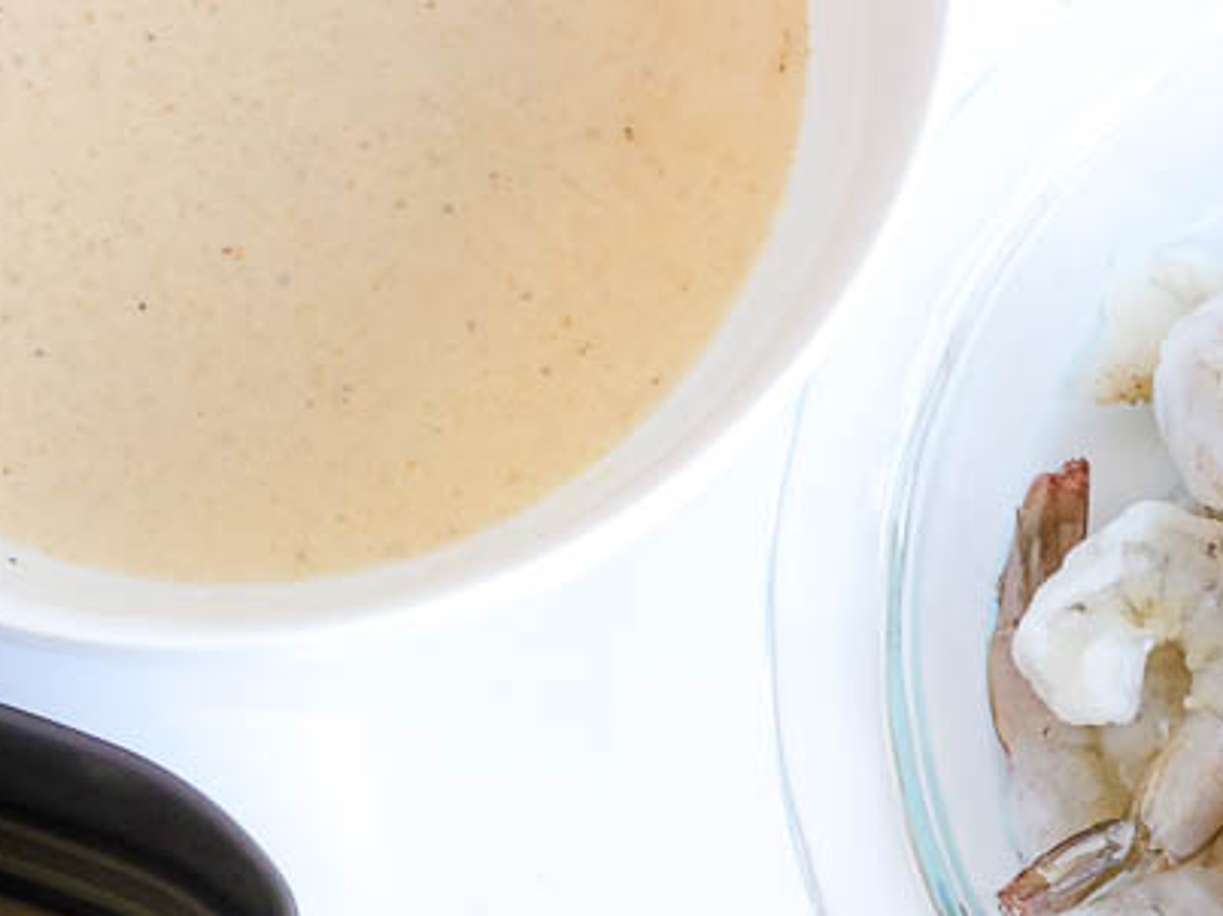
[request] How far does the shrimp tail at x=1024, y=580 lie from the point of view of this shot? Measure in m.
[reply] Somewhere near 0.544m.
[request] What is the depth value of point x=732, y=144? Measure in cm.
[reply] Depth: 52.9cm.
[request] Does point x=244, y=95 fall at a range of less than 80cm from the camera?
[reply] yep
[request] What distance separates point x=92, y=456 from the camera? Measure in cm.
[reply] The depth is 51.9cm.
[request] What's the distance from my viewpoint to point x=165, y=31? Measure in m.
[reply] I'd say 0.522m.
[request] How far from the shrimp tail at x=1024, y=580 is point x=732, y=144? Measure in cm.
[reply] Around 7.3cm, point to point.
